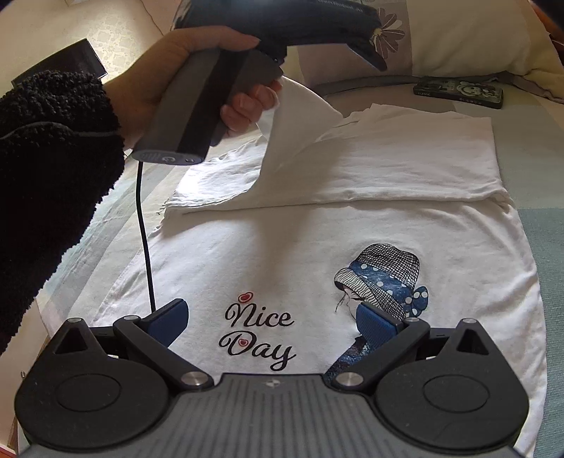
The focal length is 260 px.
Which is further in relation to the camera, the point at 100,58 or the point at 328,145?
the point at 100,58

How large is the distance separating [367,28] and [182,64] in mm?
140

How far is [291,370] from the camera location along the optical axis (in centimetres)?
15.7

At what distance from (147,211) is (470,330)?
0.519 meters

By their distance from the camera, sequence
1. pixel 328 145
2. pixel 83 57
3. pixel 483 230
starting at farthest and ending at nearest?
pixel 83 57 → pixel 328 145 → pixel 483 230

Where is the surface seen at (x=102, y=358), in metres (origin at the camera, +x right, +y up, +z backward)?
(-0.047, -0.032, -0.056)

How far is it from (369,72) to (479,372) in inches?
20.78

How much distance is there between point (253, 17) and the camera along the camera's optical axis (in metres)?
0.133

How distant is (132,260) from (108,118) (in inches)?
10.85

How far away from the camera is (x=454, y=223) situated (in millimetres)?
168

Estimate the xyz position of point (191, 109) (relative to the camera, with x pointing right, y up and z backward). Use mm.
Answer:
(-47, 77, -133)

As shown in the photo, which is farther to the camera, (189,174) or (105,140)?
(189,174)

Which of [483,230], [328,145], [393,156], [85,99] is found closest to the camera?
[85,99]

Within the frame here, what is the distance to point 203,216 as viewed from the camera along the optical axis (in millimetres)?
348

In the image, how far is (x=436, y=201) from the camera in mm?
188

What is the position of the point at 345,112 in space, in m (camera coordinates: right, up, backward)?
(0.120, 0.214, -0.386)

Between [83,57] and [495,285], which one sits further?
[83,57]

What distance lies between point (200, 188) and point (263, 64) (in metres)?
0.274

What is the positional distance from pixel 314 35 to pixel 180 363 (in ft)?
0.727

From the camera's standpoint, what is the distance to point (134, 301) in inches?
11.37

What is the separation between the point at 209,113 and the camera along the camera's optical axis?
14.2cm

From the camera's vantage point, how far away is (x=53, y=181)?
0.355 feet

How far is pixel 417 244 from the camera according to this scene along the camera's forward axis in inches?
6.88
